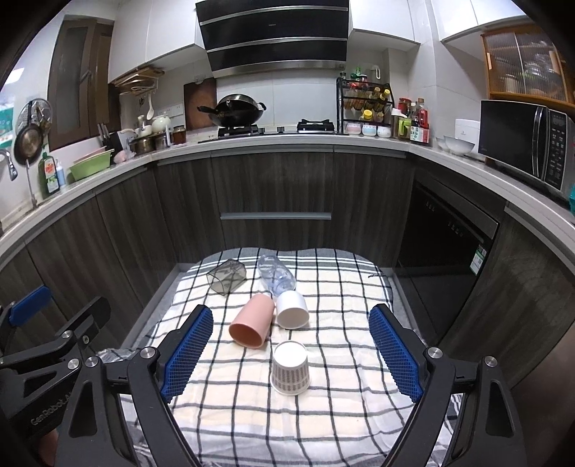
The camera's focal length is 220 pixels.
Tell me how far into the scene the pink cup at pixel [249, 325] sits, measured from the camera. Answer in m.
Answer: The pink cup at pixel [249, 325] sits about 0.392 meters away.
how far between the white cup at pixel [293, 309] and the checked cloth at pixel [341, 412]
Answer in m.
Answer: It comes to 0.228 meters.
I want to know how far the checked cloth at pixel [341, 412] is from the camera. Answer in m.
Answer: Its depth is about 0.293 meters.
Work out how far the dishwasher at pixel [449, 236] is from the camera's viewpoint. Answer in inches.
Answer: Around 26.0 inches.
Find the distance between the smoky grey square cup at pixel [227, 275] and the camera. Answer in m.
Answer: Looks like 0.572 meters.
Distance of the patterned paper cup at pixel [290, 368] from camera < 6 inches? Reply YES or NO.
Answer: NO
